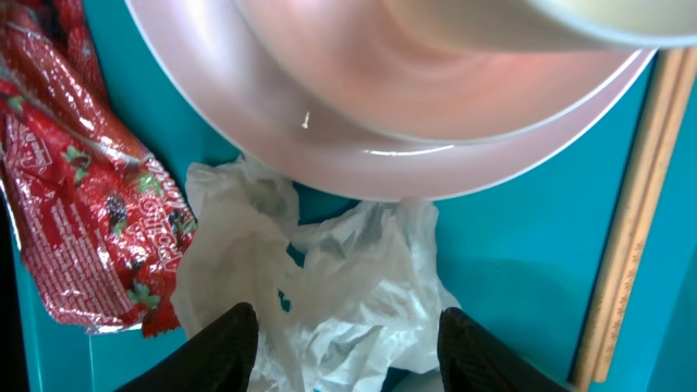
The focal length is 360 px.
Lateral shift needed to align the end effector with the red wrapper? [millimetres] Just the number. Use signs: + is right.
-91
Side offset from my fingertips to the pink plate located at column 359, row 164? [millimetres] Just the number. Positive means right.
4
How far is the pink plate located at column 359, row 164 beyond where the jaws currently end, along the gripper axis? [millimetres] Just the number.
50
